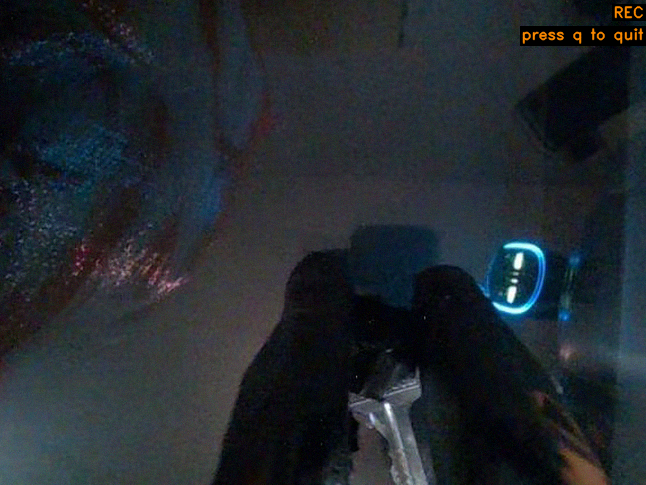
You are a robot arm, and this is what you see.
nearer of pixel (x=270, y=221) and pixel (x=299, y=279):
pixel (x=299, y=279)
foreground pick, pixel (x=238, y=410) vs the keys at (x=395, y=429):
pixel (x=238, y=410)
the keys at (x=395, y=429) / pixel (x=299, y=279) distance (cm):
3.7
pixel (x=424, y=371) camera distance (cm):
8.2
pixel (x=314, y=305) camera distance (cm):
7.7
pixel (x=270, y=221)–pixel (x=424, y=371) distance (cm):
5.8
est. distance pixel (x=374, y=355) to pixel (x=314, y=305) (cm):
2.5
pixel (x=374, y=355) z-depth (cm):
9.5
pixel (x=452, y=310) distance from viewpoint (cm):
7.9
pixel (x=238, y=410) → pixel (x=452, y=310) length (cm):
3.9
